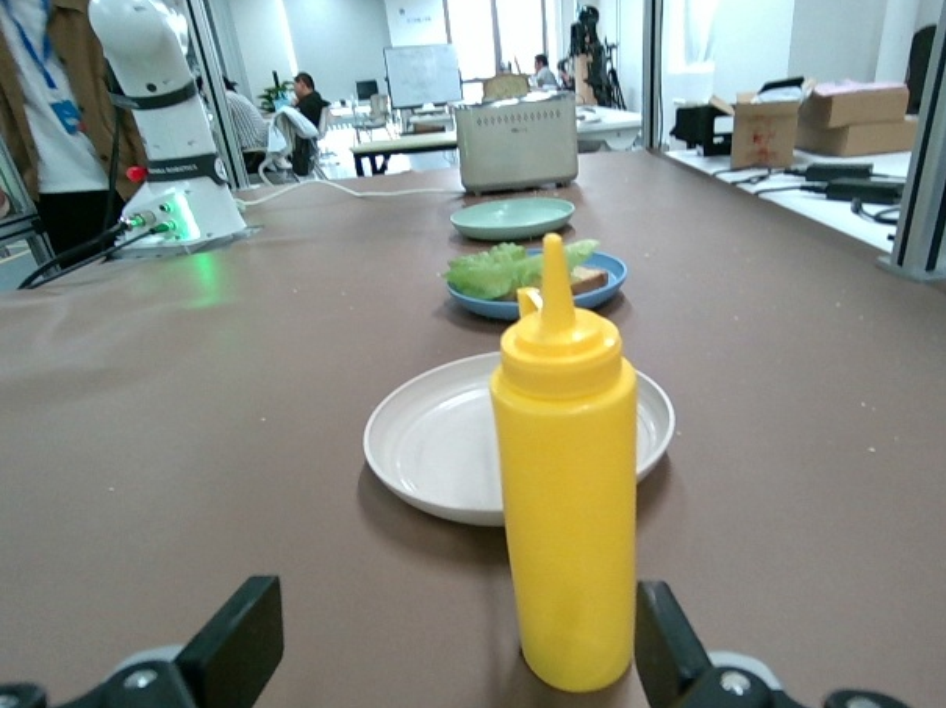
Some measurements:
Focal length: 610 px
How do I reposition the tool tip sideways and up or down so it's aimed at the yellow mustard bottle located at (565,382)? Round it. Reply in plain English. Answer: The move is 3 centimetres to the right and 6 centimetres up.
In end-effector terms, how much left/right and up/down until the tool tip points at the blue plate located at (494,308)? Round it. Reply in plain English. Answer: Shift 1 centimetre to the right and 7 centimetres up.
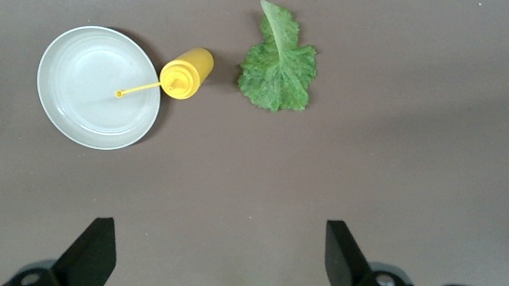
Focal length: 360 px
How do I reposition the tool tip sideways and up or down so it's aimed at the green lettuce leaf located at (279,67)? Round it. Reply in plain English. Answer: The move is 6 centimetres to the right and 6 centimetres up.
